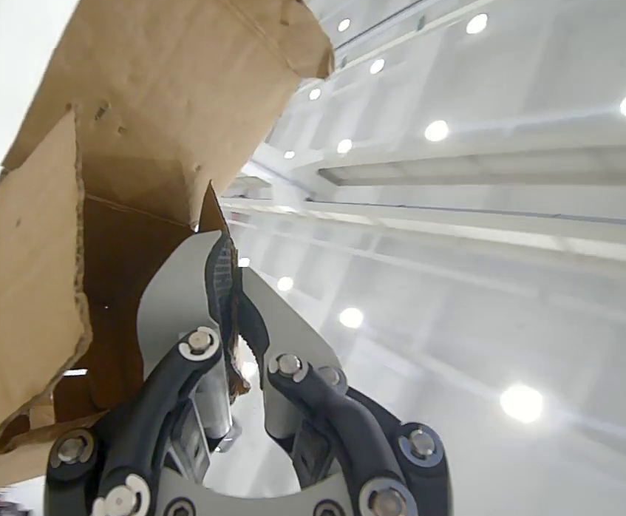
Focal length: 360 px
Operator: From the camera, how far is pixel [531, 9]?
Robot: Roughly 16.9 feet from the viewpoint.
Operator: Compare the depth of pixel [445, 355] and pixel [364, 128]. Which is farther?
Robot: Pixel [364, 128], I'd say.
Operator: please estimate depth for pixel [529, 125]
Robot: Roughly 18.8 feet.
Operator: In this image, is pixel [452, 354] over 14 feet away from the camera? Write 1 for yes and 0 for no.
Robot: 1
